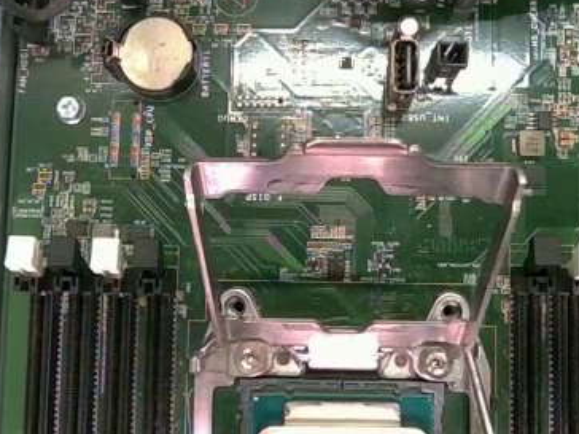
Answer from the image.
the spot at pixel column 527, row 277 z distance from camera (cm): 15.9
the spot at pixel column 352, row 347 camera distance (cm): 15.8
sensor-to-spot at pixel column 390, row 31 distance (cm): 17.1
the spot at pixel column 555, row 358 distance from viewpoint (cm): 15.7
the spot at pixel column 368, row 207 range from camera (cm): 16.7
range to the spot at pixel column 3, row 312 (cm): 16.6
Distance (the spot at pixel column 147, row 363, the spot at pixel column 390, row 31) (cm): 10.9
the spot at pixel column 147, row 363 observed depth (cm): 16.3
